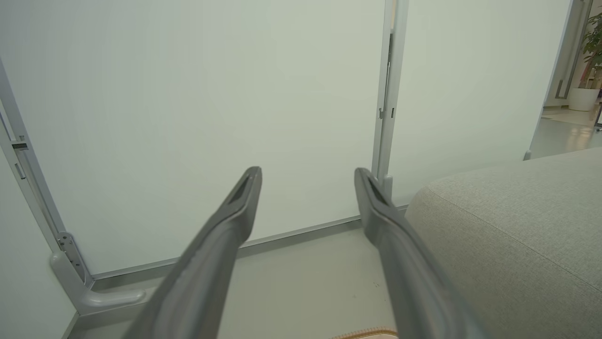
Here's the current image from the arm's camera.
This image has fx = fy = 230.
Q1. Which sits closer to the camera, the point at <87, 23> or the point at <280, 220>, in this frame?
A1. the point at <87, 23>

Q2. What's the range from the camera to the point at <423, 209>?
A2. 575 mm

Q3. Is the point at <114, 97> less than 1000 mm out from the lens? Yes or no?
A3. yes

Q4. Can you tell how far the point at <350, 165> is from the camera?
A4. 796 mm

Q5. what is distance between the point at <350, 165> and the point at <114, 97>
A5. 676 mm

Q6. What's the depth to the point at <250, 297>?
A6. 649 mm

